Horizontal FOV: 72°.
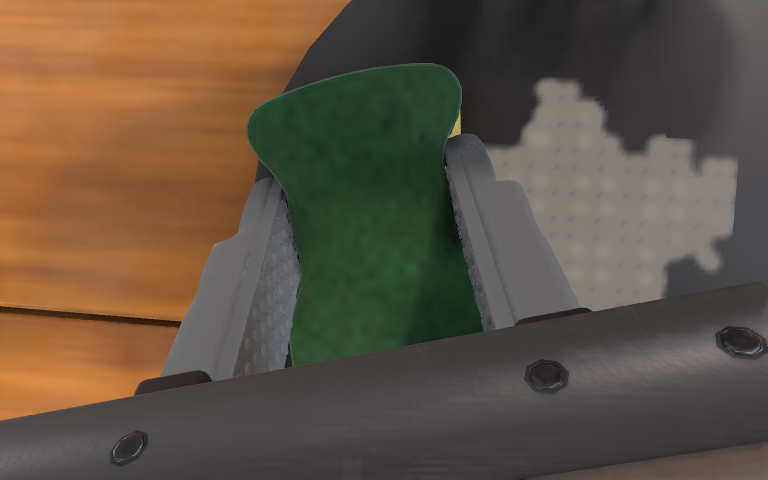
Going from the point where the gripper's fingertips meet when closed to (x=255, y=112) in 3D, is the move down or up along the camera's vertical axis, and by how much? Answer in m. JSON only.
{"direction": "up", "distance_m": 0.018}

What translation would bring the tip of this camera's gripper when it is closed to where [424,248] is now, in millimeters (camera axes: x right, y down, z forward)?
(14, 18, -18)

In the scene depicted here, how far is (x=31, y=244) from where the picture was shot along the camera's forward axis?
20.9 centimetres

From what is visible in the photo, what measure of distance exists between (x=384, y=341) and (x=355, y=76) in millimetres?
68

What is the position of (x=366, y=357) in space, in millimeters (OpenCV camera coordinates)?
(-2, 15, 67)

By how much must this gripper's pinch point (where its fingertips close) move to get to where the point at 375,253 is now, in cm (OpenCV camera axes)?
(0.2, 1.9, -1.7)

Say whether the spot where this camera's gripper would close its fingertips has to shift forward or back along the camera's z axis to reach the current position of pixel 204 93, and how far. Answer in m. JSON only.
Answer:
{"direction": "forward", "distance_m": 0.048}

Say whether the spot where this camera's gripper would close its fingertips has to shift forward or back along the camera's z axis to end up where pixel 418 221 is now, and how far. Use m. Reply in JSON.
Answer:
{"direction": "back", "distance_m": 0.018}

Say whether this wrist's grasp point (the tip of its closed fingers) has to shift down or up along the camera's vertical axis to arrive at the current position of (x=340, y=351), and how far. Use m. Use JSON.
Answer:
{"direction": "down", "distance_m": 0.044}

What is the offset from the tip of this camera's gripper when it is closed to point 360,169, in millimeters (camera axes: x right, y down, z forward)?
(-2, -3, -18)

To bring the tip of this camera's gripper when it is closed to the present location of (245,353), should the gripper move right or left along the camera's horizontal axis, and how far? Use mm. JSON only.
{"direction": "left", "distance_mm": 21}

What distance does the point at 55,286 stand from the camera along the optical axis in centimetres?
20.8

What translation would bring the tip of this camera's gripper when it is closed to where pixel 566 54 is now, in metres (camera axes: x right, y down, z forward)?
(0.058, -0.040, 0.006)

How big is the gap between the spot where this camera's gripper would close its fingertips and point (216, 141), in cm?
8.0

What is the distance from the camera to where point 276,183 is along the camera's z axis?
0.145m

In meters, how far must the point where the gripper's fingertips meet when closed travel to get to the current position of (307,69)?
0.045

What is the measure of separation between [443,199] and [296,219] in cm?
3.9

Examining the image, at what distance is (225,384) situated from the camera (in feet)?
0.227

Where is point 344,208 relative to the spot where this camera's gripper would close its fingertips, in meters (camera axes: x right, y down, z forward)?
(-0.006, 0.007, -0.017)

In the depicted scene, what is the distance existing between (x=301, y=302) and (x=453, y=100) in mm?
65
